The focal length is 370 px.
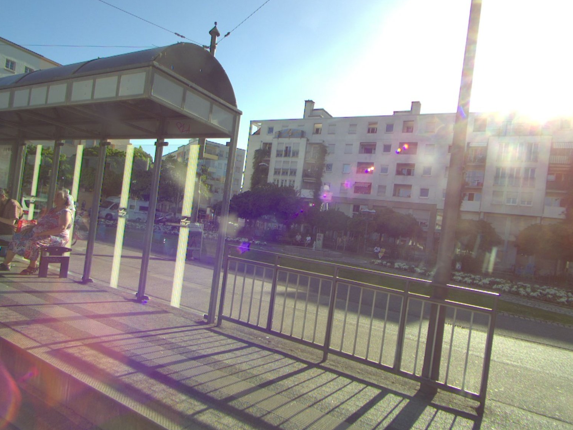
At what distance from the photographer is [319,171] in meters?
57.3

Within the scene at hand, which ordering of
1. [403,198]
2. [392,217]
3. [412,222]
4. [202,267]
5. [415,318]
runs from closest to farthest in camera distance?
[415,318] → [202,267] → [392,217] → [412,222] → [403,198]

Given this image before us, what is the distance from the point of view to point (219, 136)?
184 inches

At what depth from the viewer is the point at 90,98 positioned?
3860 mm

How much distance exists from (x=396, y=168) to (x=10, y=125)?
50.1 m

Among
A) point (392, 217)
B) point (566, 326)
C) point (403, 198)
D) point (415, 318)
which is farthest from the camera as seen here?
point (403, 198)

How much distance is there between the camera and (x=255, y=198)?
3507 centimetres

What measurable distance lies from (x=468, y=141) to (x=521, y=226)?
49230mm

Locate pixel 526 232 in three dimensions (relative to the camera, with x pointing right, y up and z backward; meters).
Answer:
(24.46, -1.75, -39.04)

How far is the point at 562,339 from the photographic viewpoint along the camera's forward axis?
800cm

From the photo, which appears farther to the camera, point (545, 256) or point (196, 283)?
point (545, 256)

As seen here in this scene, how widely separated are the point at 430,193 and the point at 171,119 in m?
49.2

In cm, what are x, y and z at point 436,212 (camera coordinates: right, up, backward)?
(1936, 21, -4939)

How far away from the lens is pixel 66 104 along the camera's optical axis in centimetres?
407

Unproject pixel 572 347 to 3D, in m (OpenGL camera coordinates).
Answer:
(5.59, -2.51, -7.46)

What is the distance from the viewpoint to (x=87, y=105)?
12.9 ft

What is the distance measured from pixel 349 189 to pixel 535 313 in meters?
44.8

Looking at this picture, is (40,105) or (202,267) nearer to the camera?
(40,105)

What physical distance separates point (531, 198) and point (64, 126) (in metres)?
49.6

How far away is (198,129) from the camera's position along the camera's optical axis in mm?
4958

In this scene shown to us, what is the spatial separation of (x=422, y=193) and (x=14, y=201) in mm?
56354

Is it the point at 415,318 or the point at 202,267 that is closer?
the point at 415,318

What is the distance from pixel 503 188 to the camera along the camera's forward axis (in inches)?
1785
